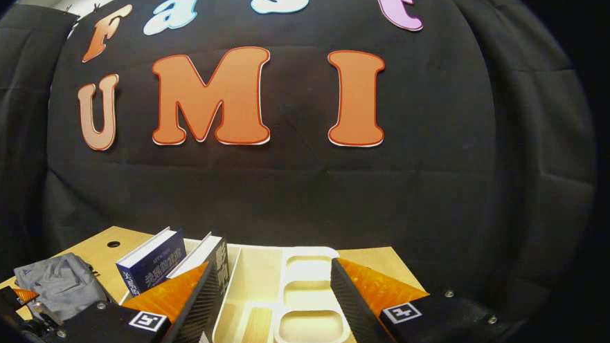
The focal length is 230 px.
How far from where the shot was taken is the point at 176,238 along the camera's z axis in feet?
1.070

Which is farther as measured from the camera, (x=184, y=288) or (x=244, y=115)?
(x=244, y=115)

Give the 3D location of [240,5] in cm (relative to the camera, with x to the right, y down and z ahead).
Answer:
(-16.5, -59.1, 48.2)

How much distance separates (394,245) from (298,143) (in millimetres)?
529

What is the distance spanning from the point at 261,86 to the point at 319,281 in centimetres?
52.8

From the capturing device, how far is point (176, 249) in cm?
32.1

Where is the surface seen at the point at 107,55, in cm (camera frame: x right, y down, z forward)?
(-72.9, -52.7, 47.9)

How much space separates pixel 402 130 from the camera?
0.603 m

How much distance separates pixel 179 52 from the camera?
508mm

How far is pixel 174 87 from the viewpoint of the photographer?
1.731ft

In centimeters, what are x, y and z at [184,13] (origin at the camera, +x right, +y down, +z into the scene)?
(-36.5, -61.2, 47.7)

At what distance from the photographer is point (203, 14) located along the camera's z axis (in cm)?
48.3

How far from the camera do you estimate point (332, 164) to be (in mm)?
618

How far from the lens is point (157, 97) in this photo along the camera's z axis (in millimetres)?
540

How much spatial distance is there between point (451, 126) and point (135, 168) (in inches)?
42.75

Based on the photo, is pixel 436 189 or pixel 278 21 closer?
pixel 278 21

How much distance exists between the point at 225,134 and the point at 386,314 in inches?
23.34

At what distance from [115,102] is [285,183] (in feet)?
2.229

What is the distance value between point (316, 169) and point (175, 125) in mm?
438

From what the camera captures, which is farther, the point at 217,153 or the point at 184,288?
the point at 217,153

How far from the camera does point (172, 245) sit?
0.309m
